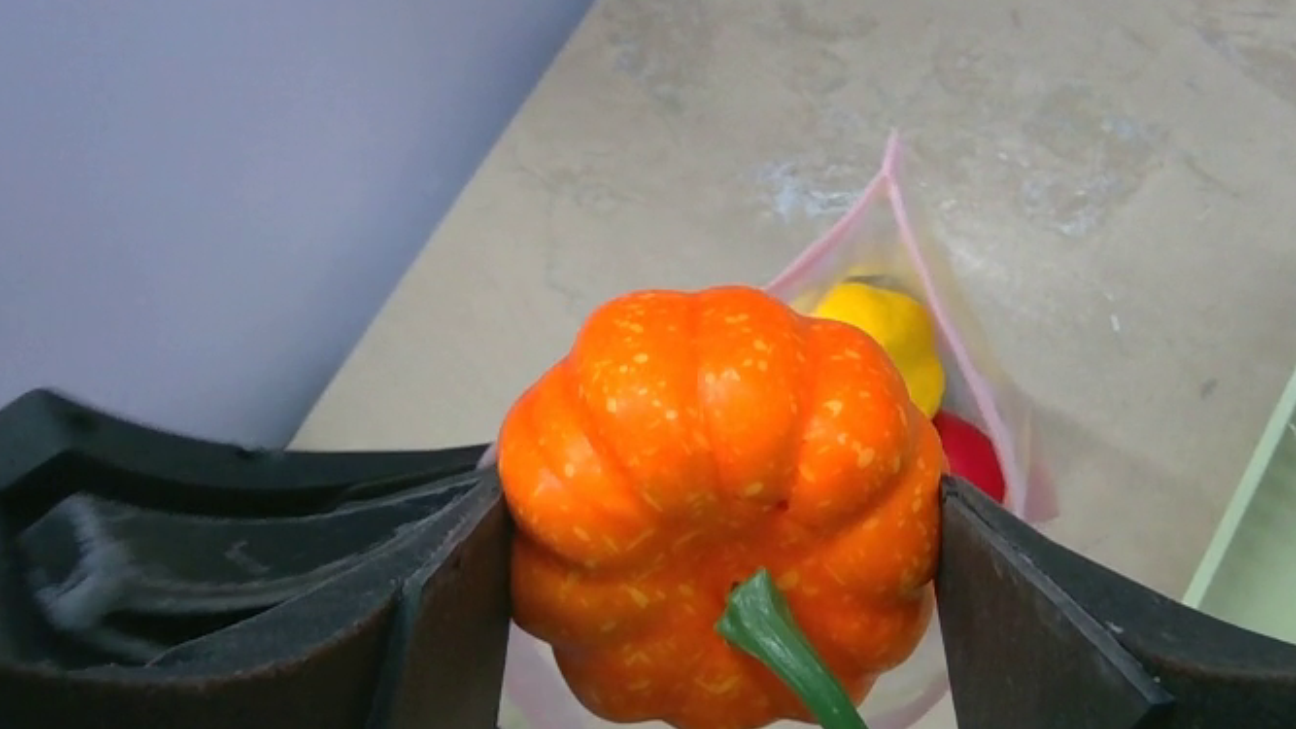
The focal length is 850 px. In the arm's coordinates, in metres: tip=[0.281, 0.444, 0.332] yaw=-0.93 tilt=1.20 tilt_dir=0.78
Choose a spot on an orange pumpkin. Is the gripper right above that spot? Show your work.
Orange pumpkin: pixel (721, 451)
Spot straight below the gripper: (729, 496)
Gap right in the image: about 0.008 m
Gap up in the image: about 0.003 m
Image right, in the arm's axes = (cos(yaw), sin(yaw)) = (cos(-0.93), sin(-0.93)) = (0.598, -0.802)
Image up, in the arm's axes = (-sin(yaw), cos(yaw)) = (0.802, 0.598)
Move = gap right * image right + gap up * image up = 0.008 * (0.598, -0.802) + 0.003 * (0.802, 0.598) = (0.007, -0.005) m
Goal = tip + move = (0.281, 0.444) + (0.007, -0.005) = (0.288, 0.439) m
Length of the move = sqrt(0.007^2 + (-0.005)^2) = 0.009 m
Lined up (within 0.02 m)? 0.009 < 0.02, so yes
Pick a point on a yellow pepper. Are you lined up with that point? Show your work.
Yellow pepper: pixel (892, 317)
Spot straight below the gripper: (729, 496)
Gap right in the image: about 0.005 m
Gap up in the image: about 0.096 m
Image right, in the arm's axes = (cos(yaw), sin(yaw)) = (cos(-0.93), sin(-0.93)) = (0.598, -0.802)
Image up, in the arm's axes = (-sin(yaw), cos(yaw)) = (0.802, 0.598)
Move = gap right * image right + gap up * image up = 0.005 * (0.598, -0.802) + 0.096 * (0.802, 0.598) = (0.080, 0.053) m
Goal = tip + move = (0.281, 0.444) + (0.080, 0.053) = (0.361, 0.497) m
Length of the move = sqrt(0.080^2 + 0.053^2) = 0.096 m
Lined up (within 0.02 m)? 0.096 >= 0.02, so no
